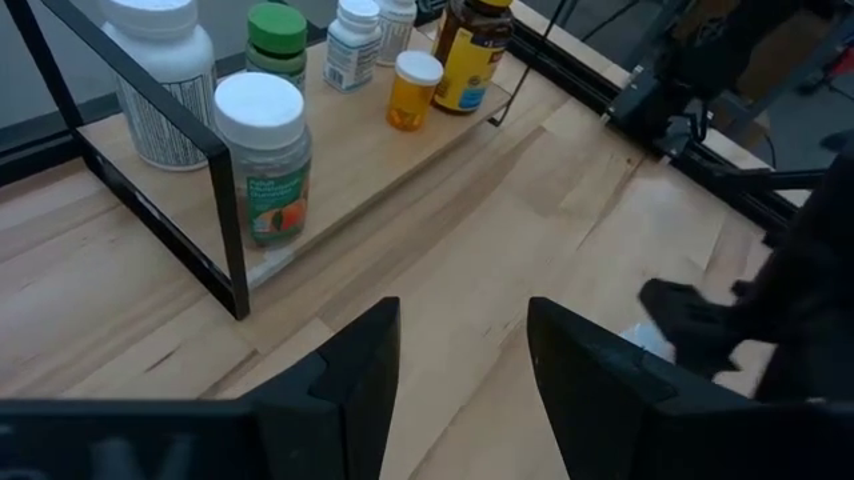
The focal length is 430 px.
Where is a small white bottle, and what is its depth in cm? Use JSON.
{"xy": [354, 35], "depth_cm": 41.1}
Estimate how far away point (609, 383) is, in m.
0.069
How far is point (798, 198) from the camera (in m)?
0.681
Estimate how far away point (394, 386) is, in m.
0.098
